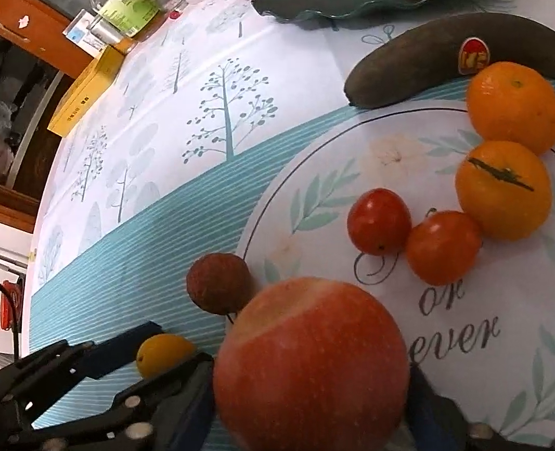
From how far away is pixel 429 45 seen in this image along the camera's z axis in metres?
0.131

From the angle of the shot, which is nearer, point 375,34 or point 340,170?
point 340,170

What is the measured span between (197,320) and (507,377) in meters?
0.161

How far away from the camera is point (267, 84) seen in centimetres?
22.2

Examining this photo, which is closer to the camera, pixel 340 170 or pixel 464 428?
pixel 464 428

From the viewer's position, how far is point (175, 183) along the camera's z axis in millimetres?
233

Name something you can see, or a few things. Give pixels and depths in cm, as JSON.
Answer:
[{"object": "dark banana", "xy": [453, 53], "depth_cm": 12.8}, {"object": "big apple", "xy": [310, 375], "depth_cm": 7.4}, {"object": "lychee", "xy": [218, 283], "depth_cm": 14.6}]

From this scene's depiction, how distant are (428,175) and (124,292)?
221mm

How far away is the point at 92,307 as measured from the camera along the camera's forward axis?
24.7 centimetres

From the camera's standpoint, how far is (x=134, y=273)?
22.3 centimetres

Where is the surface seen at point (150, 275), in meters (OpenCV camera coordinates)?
(-0.091, 0.033, 0.212)

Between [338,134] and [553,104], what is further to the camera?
[338,134]

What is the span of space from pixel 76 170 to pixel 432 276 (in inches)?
18.29

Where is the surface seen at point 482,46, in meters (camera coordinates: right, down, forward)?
(0.099, -0.099, 0.120)

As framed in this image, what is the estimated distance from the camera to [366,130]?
163 millimetres

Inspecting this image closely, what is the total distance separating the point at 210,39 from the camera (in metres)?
0.315

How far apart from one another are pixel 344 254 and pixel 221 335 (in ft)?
0.258

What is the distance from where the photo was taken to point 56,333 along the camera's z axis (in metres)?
0.283
